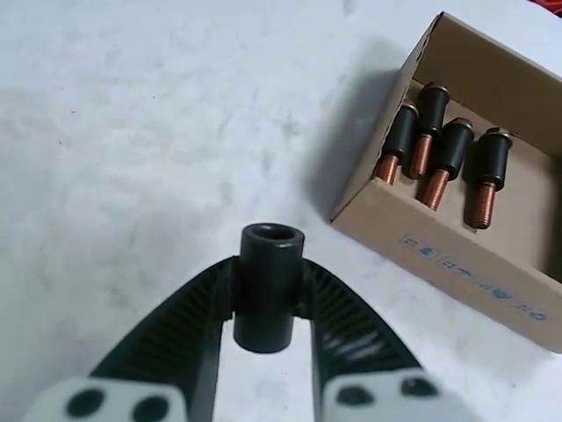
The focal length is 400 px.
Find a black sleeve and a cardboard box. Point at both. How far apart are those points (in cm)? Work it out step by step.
Black sleeve: at (267, 291), depth ≈ 12.1 cm
Cardboard box: at (440, 255), depth ≈ 19.4 cm
Gap in the image plane ≈ 8.2 cm
Depth gap = 19.4 - 12.1 = 7.3 cm
Straight-line distance = √(gap in the image plane² + depth gap²) = √(8.2² + 7.3²) = 11.0 cm
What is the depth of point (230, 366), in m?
0.18
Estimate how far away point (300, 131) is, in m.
0.25
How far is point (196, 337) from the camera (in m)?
0.09
